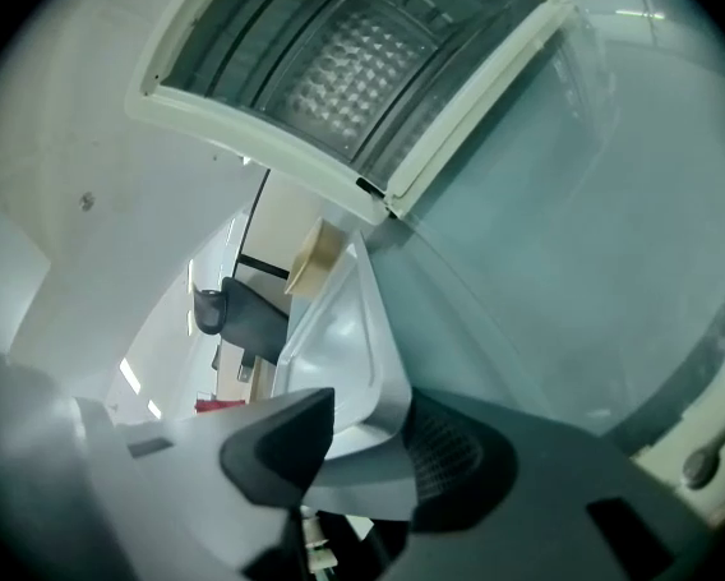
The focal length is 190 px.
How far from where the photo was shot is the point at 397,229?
0.181 m

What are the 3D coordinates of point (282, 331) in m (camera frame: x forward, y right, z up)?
(0.801, -0.351, -0.179)

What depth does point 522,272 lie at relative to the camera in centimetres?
7.2

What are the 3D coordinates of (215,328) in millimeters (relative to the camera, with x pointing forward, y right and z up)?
(842, -758, -194)

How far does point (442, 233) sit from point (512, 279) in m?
0.063

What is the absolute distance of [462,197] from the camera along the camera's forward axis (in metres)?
0.118

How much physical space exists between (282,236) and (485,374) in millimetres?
820

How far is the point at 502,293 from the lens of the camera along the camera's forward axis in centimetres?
7.9

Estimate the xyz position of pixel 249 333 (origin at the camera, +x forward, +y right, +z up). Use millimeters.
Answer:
(856, -554, -211)

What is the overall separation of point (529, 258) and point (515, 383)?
5.5 centimetres

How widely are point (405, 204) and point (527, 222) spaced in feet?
0.271

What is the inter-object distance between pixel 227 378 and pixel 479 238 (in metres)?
1.806

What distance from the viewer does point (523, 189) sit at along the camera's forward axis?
7.8cm

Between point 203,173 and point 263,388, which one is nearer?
point 263,388

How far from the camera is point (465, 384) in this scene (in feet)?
0.263

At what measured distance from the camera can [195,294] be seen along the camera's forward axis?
0.682 m

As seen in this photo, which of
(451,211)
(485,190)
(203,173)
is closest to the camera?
(485,190)

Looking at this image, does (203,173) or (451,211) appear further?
(203,173)

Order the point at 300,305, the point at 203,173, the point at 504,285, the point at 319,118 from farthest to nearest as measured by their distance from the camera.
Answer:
the point at 203,173
the point at 300,305
the point at 319,118
the point at 504,285

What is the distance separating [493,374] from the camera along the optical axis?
71 mm

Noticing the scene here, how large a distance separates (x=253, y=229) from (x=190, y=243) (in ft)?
10.343

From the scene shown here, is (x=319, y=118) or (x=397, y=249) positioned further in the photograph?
(x=319, y=118)

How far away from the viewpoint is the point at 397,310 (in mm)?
144
